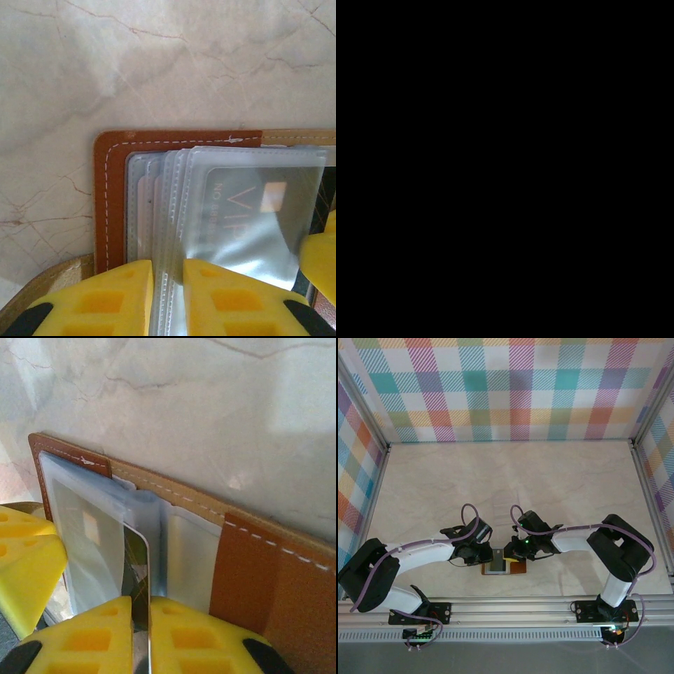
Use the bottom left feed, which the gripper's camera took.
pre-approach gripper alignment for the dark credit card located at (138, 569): 0.1 cm left, 2.0 cm up
